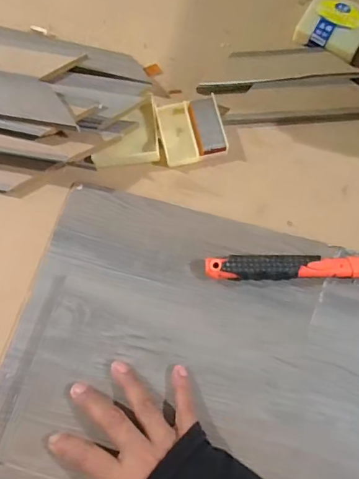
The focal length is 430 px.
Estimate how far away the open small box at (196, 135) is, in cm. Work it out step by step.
Endpoints: (159, 138), (223, 125)
True size ≈ 7.1 cm
Size in pixels = √((223 - 159)² + (138 - 125)²) = 65 px
Depth = focal length × true size / size in pixels = 430 × 7.1 / 65 = 47.0 cm
